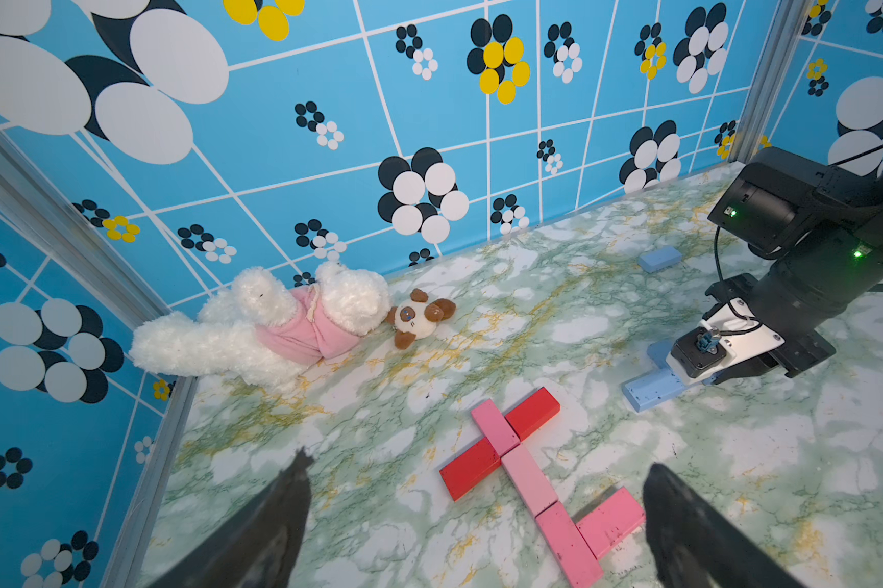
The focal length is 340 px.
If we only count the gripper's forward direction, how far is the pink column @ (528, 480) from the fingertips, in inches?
6.6 in
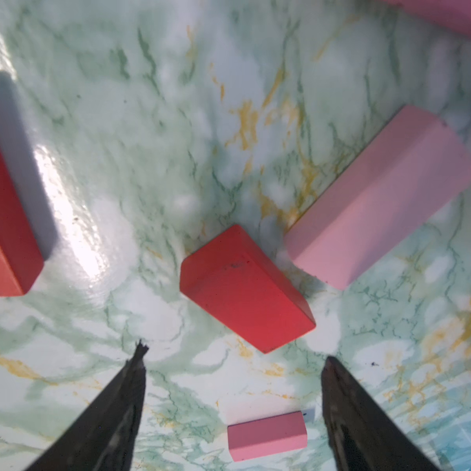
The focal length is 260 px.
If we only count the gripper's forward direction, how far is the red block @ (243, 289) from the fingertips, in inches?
0.7 in
